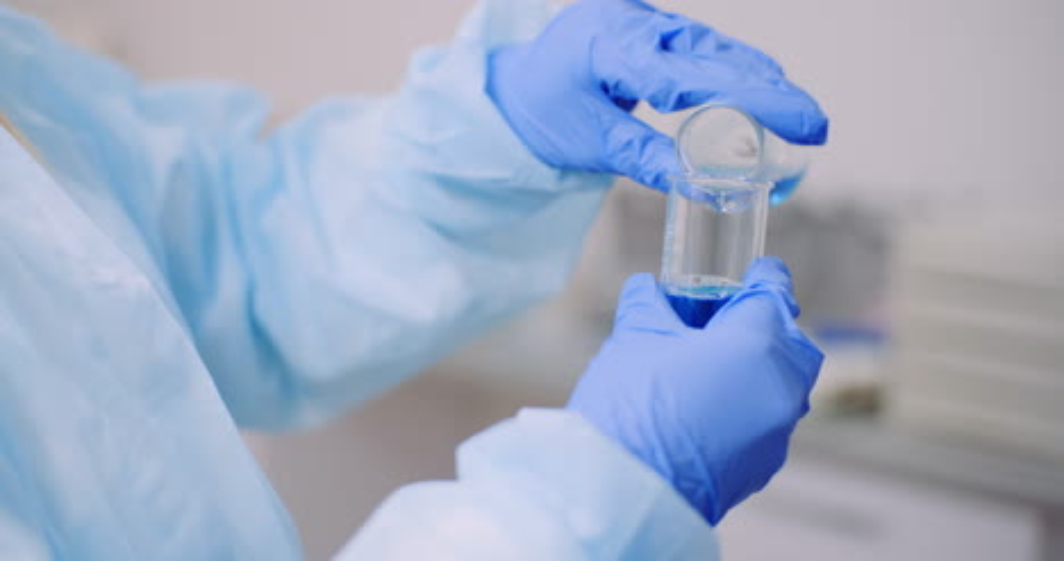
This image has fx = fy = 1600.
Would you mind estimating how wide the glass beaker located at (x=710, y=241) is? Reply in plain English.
Close to 45 mm.
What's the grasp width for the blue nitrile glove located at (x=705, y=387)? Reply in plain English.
Around 99 mm, I'd say.
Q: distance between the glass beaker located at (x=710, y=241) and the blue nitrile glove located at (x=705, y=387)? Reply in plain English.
It comes to 115 mm.
